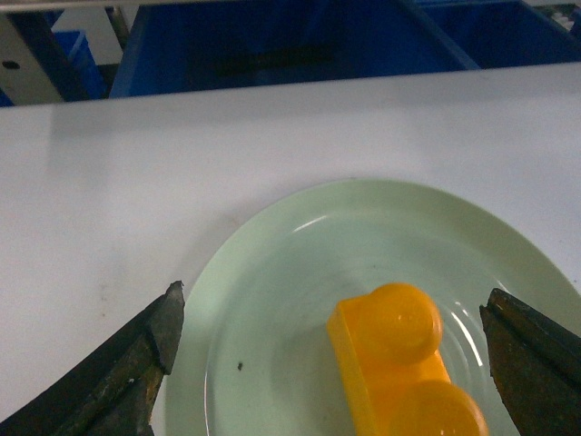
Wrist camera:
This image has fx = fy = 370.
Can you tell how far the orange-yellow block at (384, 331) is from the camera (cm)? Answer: 11.9 centimeters
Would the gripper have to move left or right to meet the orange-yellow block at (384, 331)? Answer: right
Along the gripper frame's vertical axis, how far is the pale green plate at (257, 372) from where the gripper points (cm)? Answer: 6.7 centimeters down
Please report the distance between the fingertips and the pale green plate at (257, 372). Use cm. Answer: 7.8 centimeters
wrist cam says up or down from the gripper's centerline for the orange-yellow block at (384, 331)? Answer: down
